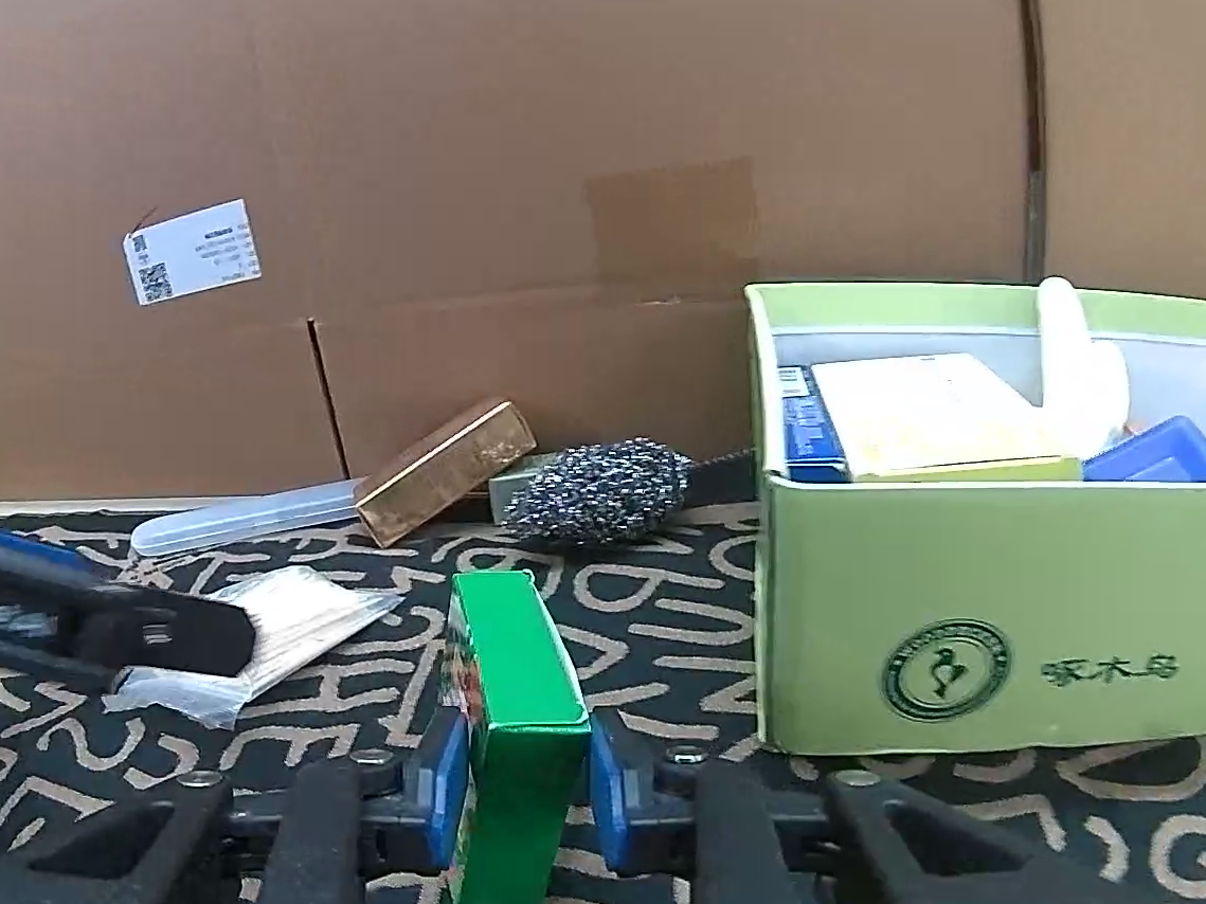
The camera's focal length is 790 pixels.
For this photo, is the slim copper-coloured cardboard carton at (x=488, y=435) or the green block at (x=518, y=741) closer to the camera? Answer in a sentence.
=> The green block is closest.
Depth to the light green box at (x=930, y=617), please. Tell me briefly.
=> 0.170 meters, roughly.
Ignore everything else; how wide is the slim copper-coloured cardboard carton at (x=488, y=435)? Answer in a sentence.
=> It measures about 0.030 meters.
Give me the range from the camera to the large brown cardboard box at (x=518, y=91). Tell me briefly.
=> Looks like 0.289 meters.
